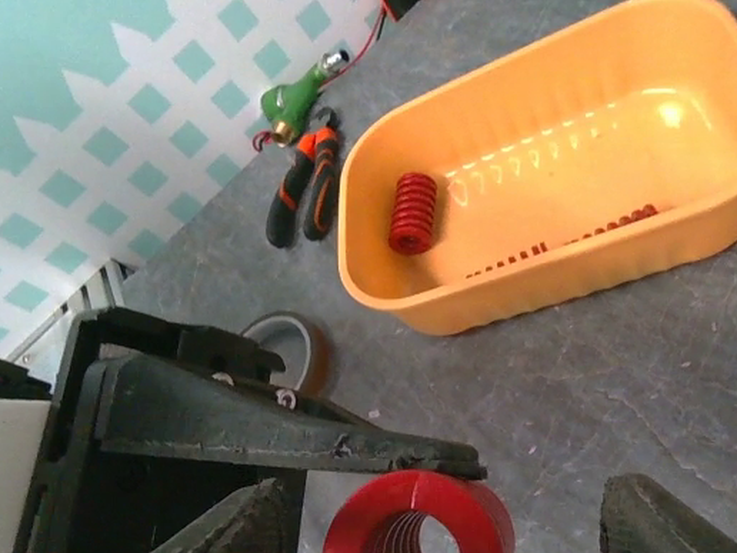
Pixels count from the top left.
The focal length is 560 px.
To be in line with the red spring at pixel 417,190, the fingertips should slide 9 mm left.
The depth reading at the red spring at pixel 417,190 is 383 mm.
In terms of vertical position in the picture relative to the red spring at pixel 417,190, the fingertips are further down.
